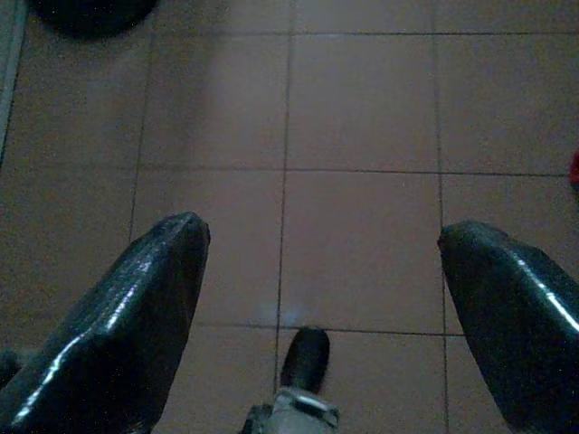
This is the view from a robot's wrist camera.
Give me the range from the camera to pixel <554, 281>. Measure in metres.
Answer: 0.07
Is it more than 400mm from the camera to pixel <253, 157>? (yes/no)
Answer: yes
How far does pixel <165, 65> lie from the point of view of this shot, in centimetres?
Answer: 77
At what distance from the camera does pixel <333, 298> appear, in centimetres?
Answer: 67
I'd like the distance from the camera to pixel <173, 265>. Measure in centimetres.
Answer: 8
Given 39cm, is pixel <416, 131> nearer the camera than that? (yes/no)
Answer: no
